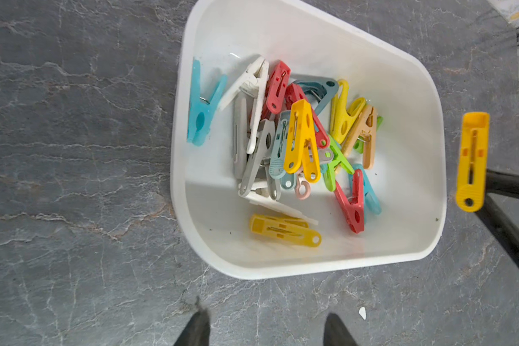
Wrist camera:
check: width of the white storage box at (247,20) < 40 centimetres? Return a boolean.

true

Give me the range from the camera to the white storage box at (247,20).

Estimated at 192 millimetres.

